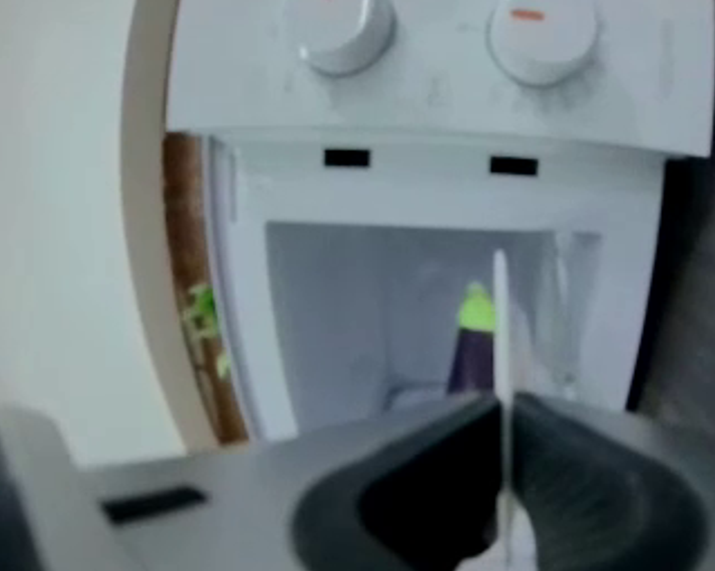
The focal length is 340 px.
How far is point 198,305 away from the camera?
0.319m

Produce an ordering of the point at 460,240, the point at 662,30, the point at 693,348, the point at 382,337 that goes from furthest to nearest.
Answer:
the point at 382,337 > the point at 460,240 > the point at 693,348 > the point at 662,30

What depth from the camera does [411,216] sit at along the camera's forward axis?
0.157 meters

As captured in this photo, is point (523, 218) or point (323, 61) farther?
point (523, 218)

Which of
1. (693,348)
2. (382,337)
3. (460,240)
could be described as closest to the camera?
(693,348)

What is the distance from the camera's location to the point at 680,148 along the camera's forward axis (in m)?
0.083

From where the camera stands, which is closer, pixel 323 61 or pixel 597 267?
pixel 323 61

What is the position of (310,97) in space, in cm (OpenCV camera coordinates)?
(-2.2, -6.8, 12.2)

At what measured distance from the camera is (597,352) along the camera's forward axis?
5.99 inches

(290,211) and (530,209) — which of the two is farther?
(290,211)

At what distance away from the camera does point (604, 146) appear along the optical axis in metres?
0.100

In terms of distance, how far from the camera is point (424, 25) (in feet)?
0.328

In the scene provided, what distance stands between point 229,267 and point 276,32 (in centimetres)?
11.7

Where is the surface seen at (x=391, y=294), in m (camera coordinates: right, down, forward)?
(0.042, 0.012, 0.442)

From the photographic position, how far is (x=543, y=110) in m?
0.098

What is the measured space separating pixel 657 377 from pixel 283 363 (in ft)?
0.715

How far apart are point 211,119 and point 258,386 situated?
14.6 centimetres

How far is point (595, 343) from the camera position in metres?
0.151

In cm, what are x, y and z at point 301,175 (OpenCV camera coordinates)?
(-2.8, -5.1, 16.5)

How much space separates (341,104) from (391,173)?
0.043m

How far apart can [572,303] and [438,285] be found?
255 mm

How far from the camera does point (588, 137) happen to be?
0.313 ft

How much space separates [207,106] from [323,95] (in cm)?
5.4
